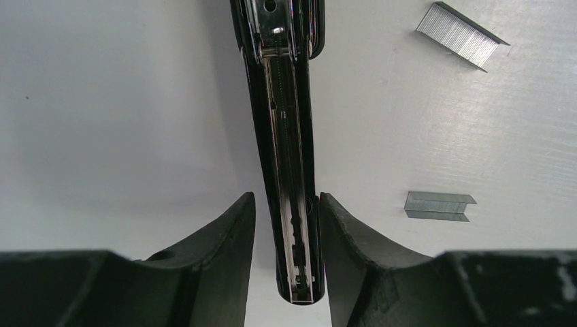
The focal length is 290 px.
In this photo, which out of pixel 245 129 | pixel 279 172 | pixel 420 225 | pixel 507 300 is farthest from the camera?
pixel 420 225

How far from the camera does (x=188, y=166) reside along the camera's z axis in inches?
6.44

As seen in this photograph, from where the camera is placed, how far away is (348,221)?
0.102m

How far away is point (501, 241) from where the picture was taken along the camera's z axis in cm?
17.4

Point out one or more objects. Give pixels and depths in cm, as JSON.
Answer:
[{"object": "staples", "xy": [462, 35], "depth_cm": 12.3}, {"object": "opened stapler", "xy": [286, 102], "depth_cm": 11.6}]

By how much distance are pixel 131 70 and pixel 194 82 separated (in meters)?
0.031

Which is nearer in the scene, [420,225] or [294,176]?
[294,176]

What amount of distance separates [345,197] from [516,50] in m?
0.103

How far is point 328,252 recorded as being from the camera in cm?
10.9

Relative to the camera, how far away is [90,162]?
0.546ft

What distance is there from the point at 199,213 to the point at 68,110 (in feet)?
0.290

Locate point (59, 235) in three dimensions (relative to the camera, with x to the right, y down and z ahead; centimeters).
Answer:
(-15.6, 4.6, 19.5)

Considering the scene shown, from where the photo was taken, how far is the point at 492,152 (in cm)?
14.8

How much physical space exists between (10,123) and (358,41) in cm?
18.7

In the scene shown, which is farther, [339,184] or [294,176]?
[339,184]

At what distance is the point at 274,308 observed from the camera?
0.217 m

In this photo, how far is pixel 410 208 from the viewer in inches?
6.56

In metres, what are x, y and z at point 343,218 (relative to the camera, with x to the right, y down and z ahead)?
(0.019, 0.019, 0.105)
